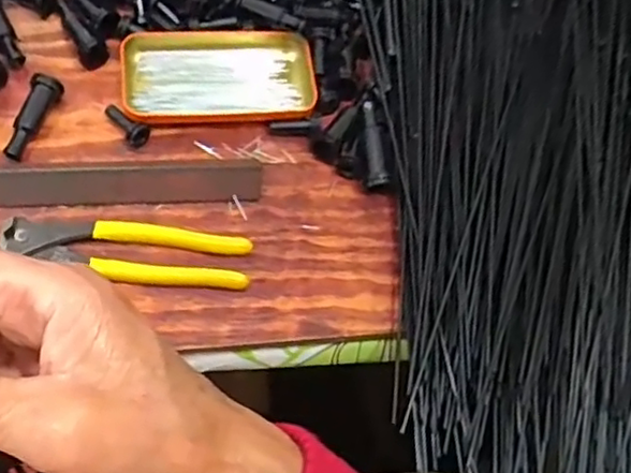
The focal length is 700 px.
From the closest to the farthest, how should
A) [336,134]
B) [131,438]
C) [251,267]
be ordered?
[131,438], [251,267], [336,134]

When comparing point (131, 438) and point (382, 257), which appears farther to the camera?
point (382, 257)

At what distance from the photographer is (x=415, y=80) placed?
54.6cm

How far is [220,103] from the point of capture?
54.3 cm

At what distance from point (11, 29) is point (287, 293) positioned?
11.74 inches

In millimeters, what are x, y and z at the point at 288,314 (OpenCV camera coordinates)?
(-19, 53, 472)

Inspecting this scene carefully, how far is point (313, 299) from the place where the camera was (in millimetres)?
481

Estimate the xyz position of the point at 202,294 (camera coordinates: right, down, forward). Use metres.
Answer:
(-0.077, 0.039, 0.465)

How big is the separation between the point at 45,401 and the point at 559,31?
47.9 centimetres

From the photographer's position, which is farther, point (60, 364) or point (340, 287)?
point (340, 287)

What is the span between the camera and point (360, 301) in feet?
1.60

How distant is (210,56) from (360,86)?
0.12 meters

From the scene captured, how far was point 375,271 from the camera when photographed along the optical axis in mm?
503

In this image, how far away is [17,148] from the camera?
479mm

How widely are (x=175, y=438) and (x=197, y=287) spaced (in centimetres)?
26.0

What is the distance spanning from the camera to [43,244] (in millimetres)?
445

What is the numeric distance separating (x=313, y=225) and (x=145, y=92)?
0.545ft

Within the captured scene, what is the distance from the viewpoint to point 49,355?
8.16 inches

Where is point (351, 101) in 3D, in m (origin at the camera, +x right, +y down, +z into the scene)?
(0.026, -0.103, 0.547)

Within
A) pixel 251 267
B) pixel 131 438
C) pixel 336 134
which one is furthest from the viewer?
pixel 336 134

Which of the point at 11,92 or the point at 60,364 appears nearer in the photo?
the point at 60,364

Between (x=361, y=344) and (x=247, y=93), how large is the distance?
21.4cm

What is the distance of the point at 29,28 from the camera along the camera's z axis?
53.6 cm
